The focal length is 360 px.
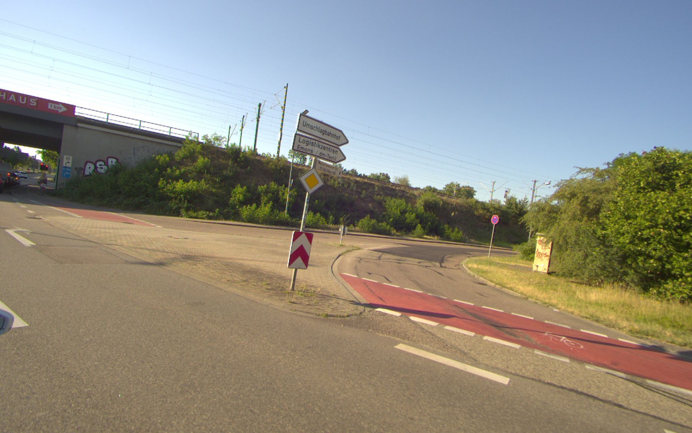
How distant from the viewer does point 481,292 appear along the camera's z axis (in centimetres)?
1161

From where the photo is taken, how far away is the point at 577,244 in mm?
15894

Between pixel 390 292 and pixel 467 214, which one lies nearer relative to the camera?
pixel 390 292

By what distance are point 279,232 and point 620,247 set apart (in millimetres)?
18483

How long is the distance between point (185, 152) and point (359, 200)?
18.6 m

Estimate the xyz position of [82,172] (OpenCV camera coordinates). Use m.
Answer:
(-23.50, -4.61, 31.57)

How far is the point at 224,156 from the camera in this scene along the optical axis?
3557 centimetres

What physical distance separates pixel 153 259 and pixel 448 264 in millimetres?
14513

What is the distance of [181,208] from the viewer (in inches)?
1046

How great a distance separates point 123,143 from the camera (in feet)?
110

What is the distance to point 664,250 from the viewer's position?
39.6ft

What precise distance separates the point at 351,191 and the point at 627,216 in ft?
100.0

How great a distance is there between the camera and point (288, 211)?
32.2 metres

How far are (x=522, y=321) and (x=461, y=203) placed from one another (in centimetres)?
4706

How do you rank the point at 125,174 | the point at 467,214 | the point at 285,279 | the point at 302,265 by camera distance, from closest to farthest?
the point at 302,265
the point at 285,279
the point at 125,174
the point at 467,214

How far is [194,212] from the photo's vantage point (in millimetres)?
26595

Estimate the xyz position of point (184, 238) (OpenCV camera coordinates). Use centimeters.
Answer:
(-652, 47, 1424)

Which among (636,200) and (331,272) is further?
(636,200)

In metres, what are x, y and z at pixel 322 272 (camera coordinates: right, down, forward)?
(-0.76, 1.34, 10.73)

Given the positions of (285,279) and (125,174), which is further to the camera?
(125,174)

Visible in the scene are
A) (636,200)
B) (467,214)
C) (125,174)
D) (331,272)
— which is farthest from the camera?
(467,214)

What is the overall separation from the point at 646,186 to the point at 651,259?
9.16 feet

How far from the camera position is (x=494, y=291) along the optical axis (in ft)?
41.4
